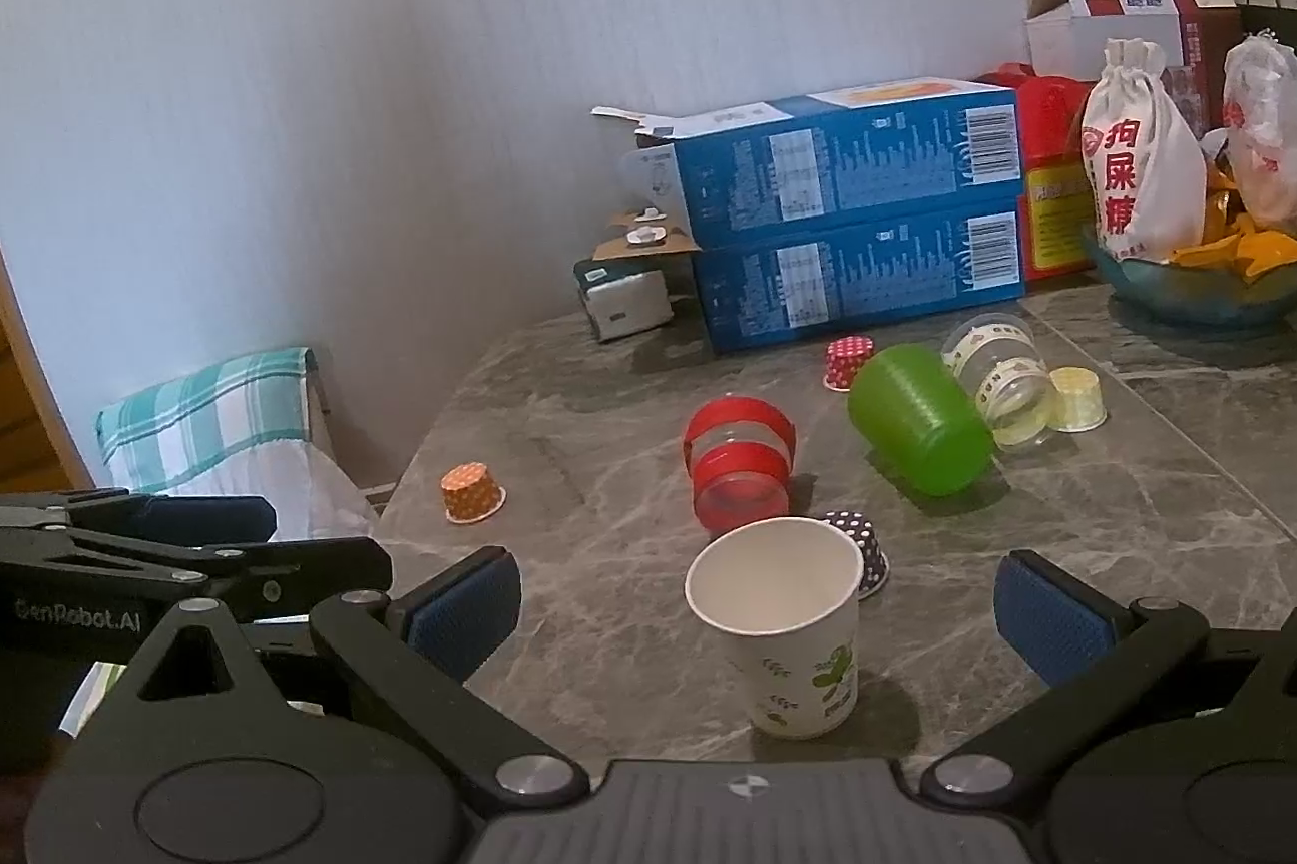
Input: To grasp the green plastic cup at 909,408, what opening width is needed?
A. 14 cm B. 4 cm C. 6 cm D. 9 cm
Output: C. 6 cm
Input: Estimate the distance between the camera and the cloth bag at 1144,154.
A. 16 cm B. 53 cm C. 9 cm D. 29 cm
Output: B. 53 cm
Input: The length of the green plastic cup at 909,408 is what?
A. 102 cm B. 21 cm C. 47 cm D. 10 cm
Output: D. 10 cm
